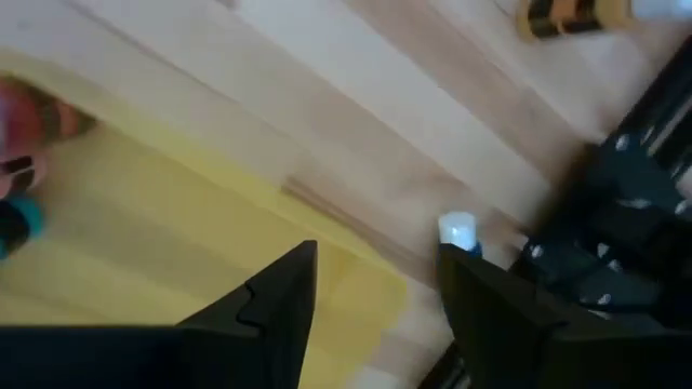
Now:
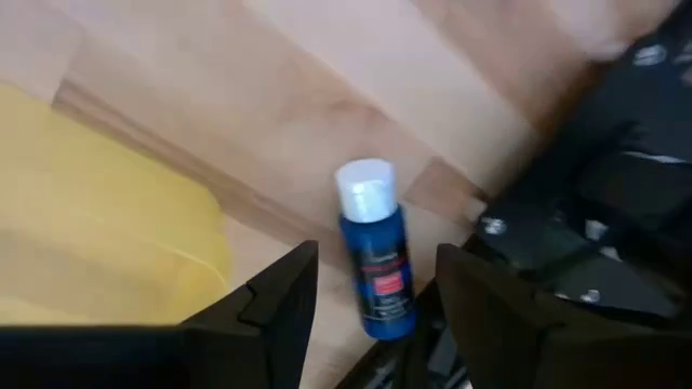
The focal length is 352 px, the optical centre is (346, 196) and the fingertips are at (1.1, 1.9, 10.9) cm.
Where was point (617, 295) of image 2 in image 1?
[623, 295]
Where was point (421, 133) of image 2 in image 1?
[484, 194]
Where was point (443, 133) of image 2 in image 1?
[498, 193]
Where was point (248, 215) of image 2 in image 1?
[380, 251]
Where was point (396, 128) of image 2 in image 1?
[469, 191]
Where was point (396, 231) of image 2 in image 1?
[478, 257]
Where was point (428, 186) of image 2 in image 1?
[489, 227]
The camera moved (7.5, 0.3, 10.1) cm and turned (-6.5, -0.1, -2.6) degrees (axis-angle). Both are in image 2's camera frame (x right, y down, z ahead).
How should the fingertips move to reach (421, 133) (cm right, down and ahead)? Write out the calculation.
In image 1: (484, 194)
Lens distortion: small
Corrected for the turn = (484, 194) rotated by (6.5, 0.1, 2.6) degrees = (486, 160)
Parallax in x = 486 − 421 = 65 px
Pixels from centre = 486 − 346 = 140 px
Depth = (focal length × move right − pixels from centre × move ahead) ÷ parallax = (352 × 7.5 − 140 × 10.1) ÷ 65 = (2640 − 1414) ÷ 65 = 1226 ÷ 65 = 18.9 cm
Right of the camera = (x − centre x) × depth ÷ focal length = (421 − 346) × 18.9 ÷ 352 = 4.0 cm
Down from the camera = (y − centre y) × depth ÷ focal length = (133 − 196) × 18.9 ÷ 352 = -3.4 cm
Offset = (right, down, depth) − fingertips = (4.0, -3.4, 18.9) − (1.1, 1.9, 10.9) = (2.9, -5.3, 8.0) cm
Between the fingers? no
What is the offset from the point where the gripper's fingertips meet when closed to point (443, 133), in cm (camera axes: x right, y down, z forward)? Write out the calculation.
In image 1: (498, 193)
Lens distortion: small
Corrected for the turn = (498, 193) rotated by (6.5, 0.1, 2.6) degrees = (501, 160)
Parallax in x = 501 − 443 = 58 px
Pixels from centre = 501 − 346 = 155 px
Depth = (focal length × move right − pixels from centre × move ahead) ÷ parallax = (352 × 7.5 − 155 × 10.1) ÷ 58 = (2640 − 1565.5) ÷ 58 = 1074.5 ÷ 58 = 18.5 cm
Right of the camera = (x − centre x) × depth ÷ focal length = (443 − 346) × 18.5 ÷ 352 = 5.1 cm
Down from the camera = (y − centre y) × depth ÷ focal length = (133 − 196) × 18.5 ÷ 352 = -3.3 cm
Offset = (right, down, depth) − fingertips = (5.1, -3.3, 18.5) − (1.1, 1.9, 10.9) = (4.0, -5.2, 7.6) cm
Between the fingers? no
